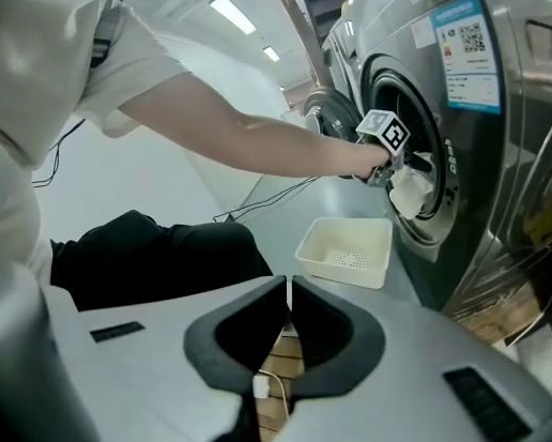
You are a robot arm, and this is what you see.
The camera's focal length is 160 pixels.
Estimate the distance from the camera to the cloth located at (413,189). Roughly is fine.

Roughly 0.32 m

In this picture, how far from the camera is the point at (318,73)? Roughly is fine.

Roughly 1.23 m

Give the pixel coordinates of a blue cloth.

No blue cloth visible

